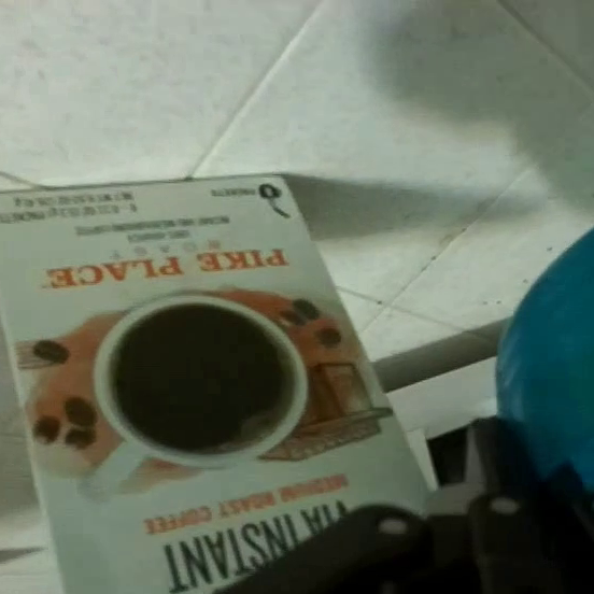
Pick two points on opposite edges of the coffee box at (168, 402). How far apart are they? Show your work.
Physical span ≈ 8.2 cm
Opposite edges: (27, 434), (366, 359)
Apparent span = √((366 - 27)² + (434 - 359)²) = 347 px
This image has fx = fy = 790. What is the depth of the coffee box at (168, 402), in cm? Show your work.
Distance from the camera = focal length × physical span / apparent span = 790 × 8.2 / 347 = 18.7 cm
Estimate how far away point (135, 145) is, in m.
0.21
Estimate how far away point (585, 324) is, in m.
0.14
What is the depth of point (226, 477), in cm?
17.5
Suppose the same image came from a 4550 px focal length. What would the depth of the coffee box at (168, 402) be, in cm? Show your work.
Distance from the camera = focal length × physical span / apparent span = 4550 × 8.2 / 347 = 107.5 cm
